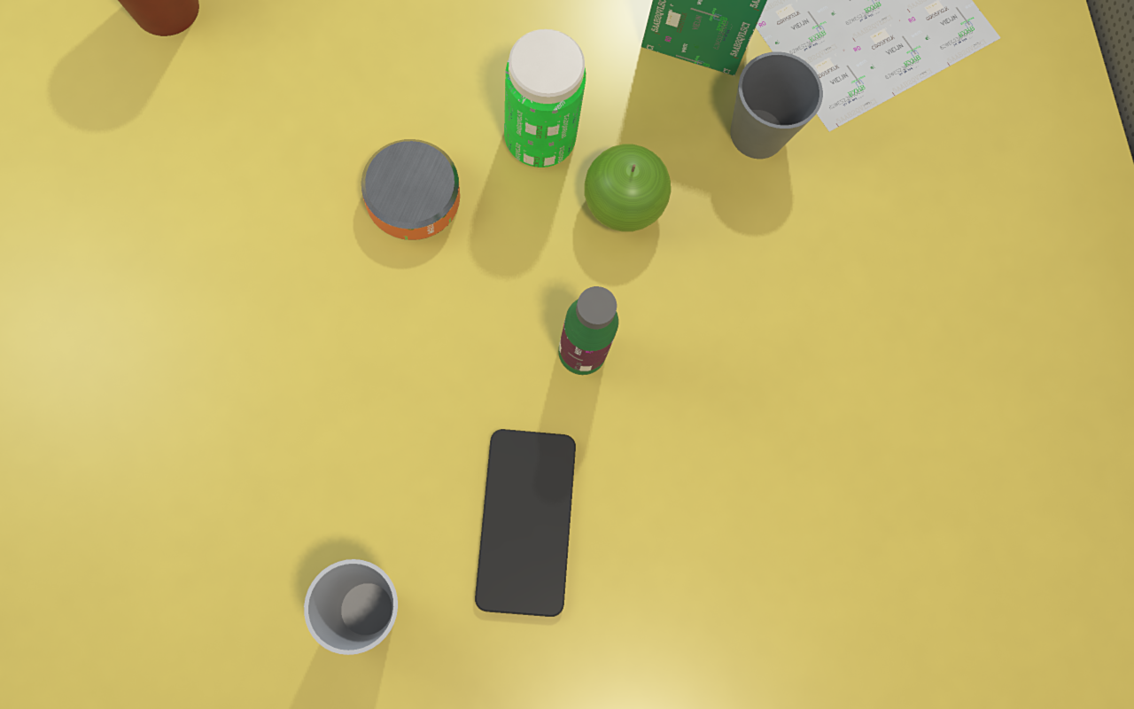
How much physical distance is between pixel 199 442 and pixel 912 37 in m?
0.77

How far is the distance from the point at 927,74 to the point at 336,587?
0.72 metres

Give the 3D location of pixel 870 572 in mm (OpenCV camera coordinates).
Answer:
(256, 184, 863)

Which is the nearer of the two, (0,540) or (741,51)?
(0,540)

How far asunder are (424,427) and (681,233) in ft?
0.95

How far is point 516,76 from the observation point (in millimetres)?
815

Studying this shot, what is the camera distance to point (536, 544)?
0.84 metres

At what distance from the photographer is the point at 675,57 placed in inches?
38.45

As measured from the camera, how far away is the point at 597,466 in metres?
0.87

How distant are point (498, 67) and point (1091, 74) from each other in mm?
583

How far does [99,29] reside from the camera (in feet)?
3.10

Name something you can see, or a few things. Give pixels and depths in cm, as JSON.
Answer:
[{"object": "can", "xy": [411, 189], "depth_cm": 88.7}, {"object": "phone", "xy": [525, 523], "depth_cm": 84.6}]

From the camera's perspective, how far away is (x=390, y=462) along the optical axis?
0.86 m

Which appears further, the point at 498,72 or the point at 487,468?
the point at 498,72

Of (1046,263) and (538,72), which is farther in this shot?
(1046,263)

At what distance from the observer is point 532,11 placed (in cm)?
98.1

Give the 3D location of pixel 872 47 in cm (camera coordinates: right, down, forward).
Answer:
(29.7, -29.9, 99.6)

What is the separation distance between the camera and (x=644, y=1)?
99.2 centimetres
